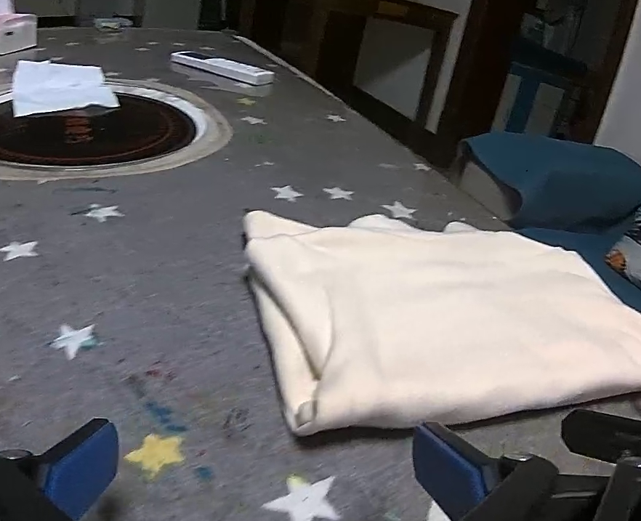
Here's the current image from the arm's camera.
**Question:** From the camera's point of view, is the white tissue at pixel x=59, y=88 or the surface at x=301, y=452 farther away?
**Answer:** the white tissue at pixel x=59, y=88

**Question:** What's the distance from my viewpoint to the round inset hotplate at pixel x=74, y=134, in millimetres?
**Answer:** 464 mm

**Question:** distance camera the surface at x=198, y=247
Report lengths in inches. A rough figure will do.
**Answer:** 13 in

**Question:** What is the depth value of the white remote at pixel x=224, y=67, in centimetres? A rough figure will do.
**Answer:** 71 cm

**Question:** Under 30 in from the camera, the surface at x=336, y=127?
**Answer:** yes

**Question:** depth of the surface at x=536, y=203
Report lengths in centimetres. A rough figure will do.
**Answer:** 122 cm

